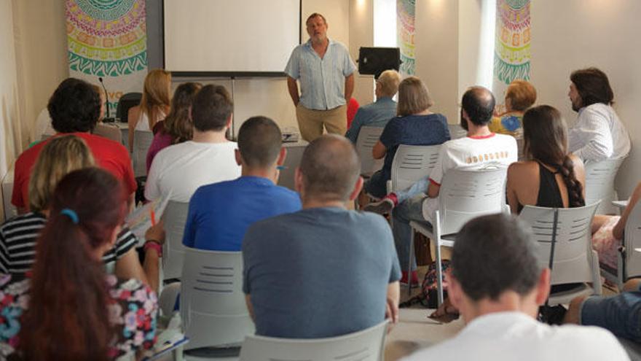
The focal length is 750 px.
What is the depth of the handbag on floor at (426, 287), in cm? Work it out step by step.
Edge pixels: (448, 259), (411, 307)
Actual size ≈ 36.2 cm
Size in pixels = √((448 - 411)² + (307 - 259)²) = 61 px
Depth = focal length · actual size / size in pixels = 750 · 36.2 / 61 = 445.1 cm
